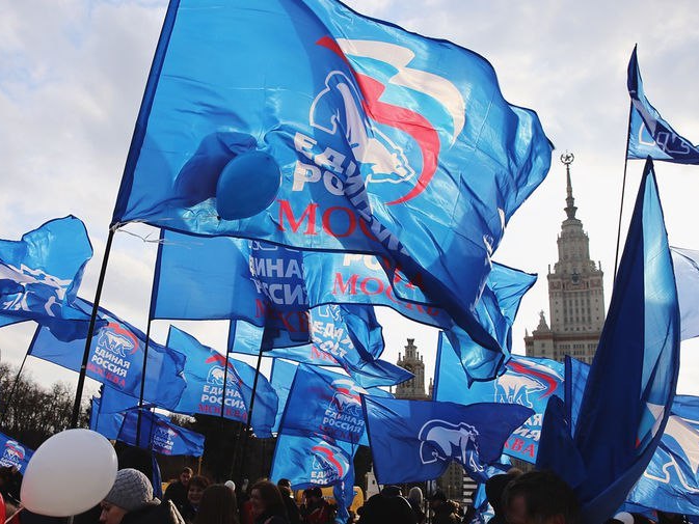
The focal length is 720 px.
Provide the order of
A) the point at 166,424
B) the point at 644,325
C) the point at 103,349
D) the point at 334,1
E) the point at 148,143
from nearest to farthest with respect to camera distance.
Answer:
the point at 644,325, the point at 148,143, the point at 334,1, the point at 103,349, the point at 166,424

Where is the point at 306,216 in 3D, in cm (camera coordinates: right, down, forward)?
(-35, -37, 588)

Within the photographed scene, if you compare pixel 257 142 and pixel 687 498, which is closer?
pixel 257 142

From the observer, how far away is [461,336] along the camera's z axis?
682 cm

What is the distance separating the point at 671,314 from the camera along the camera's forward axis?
3.92 meters

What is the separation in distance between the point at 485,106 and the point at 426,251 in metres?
1.70

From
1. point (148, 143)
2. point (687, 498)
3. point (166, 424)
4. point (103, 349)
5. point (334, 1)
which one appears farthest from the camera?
point (166, 424)

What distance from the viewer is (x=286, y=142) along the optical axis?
19.4ft

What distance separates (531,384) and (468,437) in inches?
158

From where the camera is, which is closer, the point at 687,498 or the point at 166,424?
the point at 687,498

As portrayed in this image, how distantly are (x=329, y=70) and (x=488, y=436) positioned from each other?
690 cm

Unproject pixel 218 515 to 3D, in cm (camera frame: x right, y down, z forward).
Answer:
(-71, 137, 388)

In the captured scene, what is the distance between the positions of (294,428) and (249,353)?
265cm

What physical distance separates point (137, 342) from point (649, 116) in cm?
954

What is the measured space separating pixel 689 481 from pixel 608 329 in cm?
500

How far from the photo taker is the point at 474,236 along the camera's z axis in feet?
21.2

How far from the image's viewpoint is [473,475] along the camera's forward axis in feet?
37.9

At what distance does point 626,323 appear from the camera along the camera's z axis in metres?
3.90

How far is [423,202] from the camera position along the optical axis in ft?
20.7

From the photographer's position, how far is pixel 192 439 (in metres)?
16.4

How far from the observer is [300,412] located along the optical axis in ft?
43.7

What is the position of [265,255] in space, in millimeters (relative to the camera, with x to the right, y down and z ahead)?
(-938, -70, 8018)

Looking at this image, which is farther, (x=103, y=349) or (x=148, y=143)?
(x=103, y=349)
